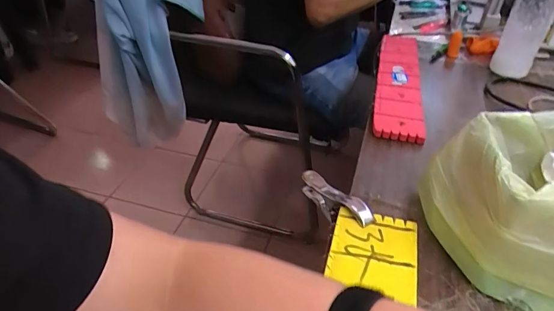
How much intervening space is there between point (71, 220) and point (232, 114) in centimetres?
81.2

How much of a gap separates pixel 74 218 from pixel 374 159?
36.7cm

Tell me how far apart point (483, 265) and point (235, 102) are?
773mm

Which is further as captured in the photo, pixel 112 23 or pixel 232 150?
pixel 232 150

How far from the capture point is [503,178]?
0.30m

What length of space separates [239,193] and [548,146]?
134.6 centimetres

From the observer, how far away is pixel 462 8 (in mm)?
794

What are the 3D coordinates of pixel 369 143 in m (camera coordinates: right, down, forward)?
(0.128, -0.016, 0.526)

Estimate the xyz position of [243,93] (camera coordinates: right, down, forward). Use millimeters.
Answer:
(-86, -159, 983)

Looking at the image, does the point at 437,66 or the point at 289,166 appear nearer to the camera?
the point at 437,66

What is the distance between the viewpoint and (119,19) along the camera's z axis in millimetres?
815

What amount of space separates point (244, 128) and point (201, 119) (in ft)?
1.65

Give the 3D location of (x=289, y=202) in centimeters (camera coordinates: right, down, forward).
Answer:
(5.6, 20.6, 166.4)

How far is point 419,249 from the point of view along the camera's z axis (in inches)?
14.98

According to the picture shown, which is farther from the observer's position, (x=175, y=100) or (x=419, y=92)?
(x=175, y=100)

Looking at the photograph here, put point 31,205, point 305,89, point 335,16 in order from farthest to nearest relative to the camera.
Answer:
point 305,89 → point 335,16 → point 31,205

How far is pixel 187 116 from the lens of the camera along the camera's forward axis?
1.06 m

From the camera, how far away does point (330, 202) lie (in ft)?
1.44

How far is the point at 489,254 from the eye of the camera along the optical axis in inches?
13.02

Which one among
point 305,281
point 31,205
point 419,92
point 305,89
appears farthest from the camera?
point 305,89

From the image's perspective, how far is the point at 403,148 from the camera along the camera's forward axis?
512 millimetres

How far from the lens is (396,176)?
46.3 cm

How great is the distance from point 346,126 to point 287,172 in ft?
2.15
